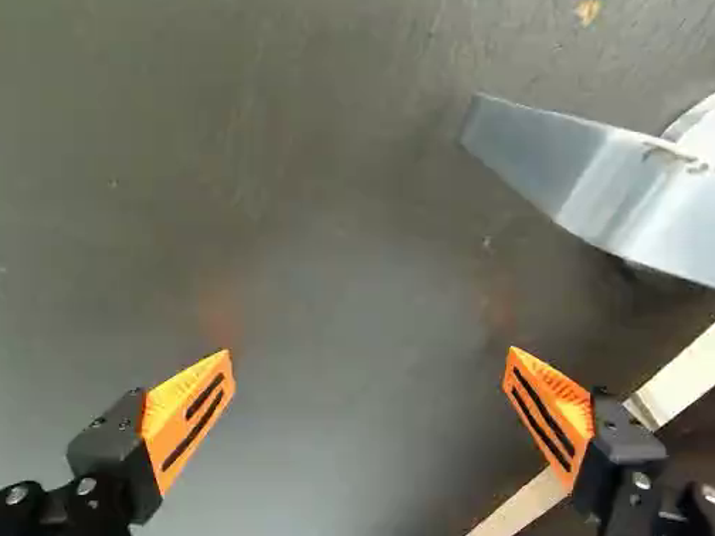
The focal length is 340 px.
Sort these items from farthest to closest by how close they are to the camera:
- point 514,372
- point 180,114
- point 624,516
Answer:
point 514,372 → point 180,114 → point 624,516

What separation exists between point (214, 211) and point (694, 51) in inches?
7.45

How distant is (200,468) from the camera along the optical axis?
0.777 feet

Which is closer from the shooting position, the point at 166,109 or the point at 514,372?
the point at 166,109

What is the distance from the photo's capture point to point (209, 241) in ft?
0.471

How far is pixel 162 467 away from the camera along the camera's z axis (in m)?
0.117

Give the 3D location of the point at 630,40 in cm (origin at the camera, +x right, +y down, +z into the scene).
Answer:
(9.6, -8.0, 11.6)

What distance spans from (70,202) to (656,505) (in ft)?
0.724

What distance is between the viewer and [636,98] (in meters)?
0.125

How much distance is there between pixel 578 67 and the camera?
0.119 meters

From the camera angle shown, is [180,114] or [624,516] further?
[180,114]

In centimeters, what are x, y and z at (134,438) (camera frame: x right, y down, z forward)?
(-7.1, 5.5, 10.8)

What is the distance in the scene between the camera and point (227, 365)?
0.547 feet

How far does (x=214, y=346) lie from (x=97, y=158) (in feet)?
0.307

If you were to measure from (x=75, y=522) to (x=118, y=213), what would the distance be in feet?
0.339

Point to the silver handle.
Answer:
[626, 196]

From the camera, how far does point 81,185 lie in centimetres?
12.9

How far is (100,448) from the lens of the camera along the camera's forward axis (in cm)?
10.0
